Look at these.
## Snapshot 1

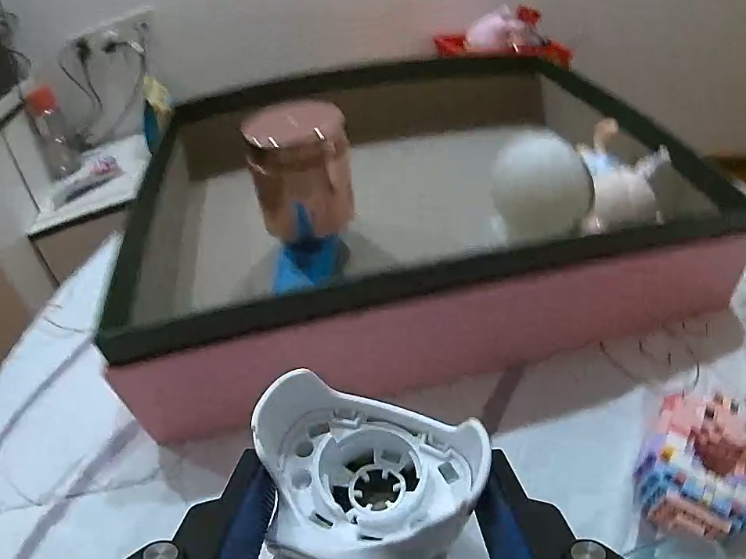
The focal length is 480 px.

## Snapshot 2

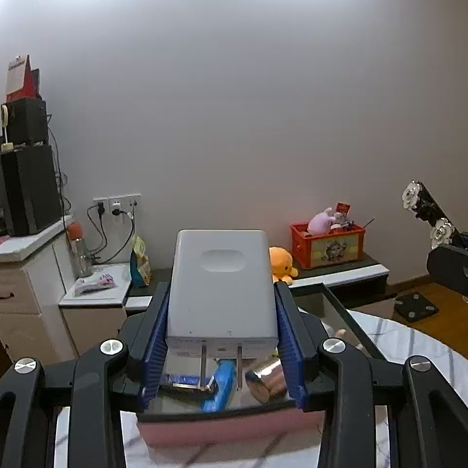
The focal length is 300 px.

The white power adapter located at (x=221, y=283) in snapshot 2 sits 10.5 centimeters from the camera.
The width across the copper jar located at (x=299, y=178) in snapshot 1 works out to 4.3 centimeters.
